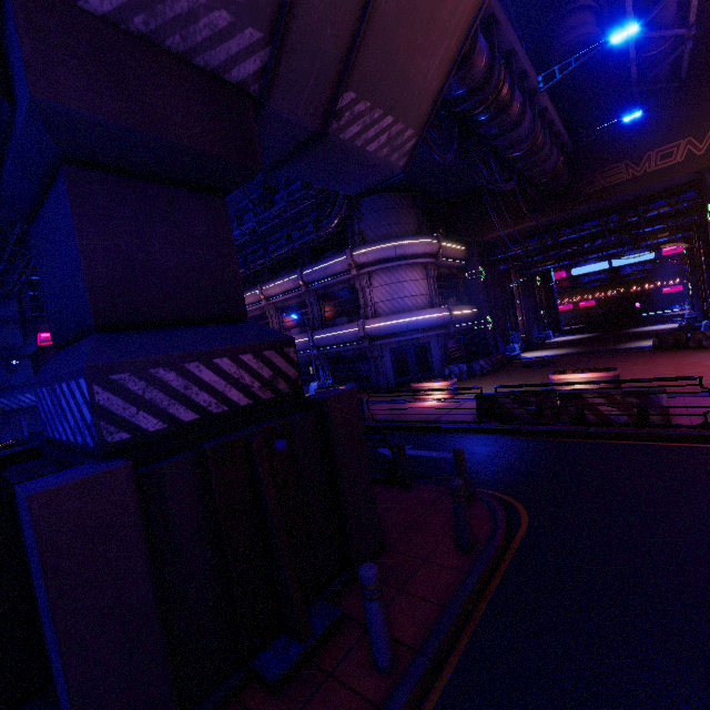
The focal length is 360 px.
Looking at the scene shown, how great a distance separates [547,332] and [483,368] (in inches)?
820

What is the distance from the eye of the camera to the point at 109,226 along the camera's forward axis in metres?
4.13

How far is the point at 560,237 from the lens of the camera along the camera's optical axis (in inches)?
1032

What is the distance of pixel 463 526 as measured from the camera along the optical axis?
5352 mm

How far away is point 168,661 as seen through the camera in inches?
130

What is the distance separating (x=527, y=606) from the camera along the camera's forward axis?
4.45 m

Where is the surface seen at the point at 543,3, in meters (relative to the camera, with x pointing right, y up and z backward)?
(9.77, 18.24, -18.44)

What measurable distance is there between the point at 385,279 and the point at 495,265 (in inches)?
506

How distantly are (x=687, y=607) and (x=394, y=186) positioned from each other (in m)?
23.0

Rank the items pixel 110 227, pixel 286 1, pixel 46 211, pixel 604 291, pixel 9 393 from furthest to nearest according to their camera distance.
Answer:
pixel 604 291
pixel 9 393
pixel 286 1
pixel 46 211
pixel 110 227

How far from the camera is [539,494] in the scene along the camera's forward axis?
23.3ft

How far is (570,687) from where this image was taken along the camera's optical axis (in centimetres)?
342

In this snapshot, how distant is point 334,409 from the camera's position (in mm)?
5305

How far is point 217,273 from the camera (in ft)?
16.8

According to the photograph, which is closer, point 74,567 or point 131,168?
point 74,567

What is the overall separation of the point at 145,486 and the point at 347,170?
7633 mm

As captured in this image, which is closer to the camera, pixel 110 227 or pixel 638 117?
pixel 110 227

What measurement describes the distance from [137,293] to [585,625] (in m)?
6.51

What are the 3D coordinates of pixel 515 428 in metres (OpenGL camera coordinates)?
(4.89, -2.25, -10.83)

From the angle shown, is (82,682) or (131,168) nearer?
(82,682)

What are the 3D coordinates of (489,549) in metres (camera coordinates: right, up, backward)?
(2.03, -2.94, -5.36)

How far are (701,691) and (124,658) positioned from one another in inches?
202

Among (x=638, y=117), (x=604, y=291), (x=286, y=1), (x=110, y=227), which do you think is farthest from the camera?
(x=604, y=291)
